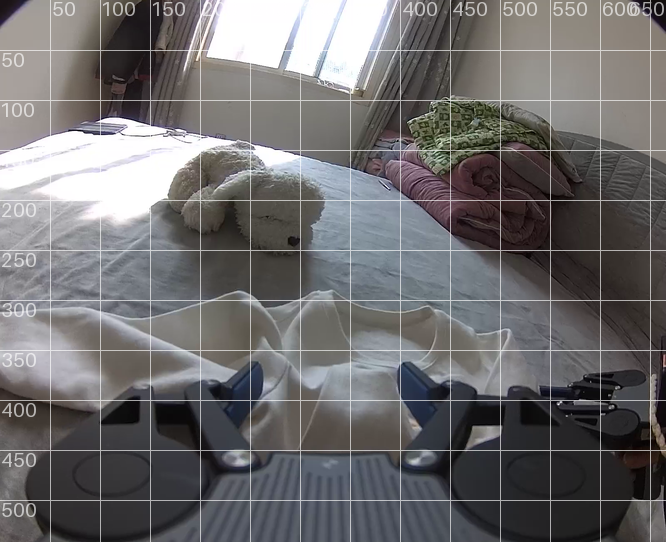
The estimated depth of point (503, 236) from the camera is 99 centimetres.
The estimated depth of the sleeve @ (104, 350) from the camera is 18 centimetres.
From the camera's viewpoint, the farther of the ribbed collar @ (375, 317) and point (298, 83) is point (298, 83).
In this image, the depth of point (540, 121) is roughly 80 centimetres.
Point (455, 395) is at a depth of 9 centimetres.
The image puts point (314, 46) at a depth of 198 centimetres.
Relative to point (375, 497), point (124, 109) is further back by 165 centimetres.
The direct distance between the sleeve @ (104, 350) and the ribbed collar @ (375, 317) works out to 27 centimetres.
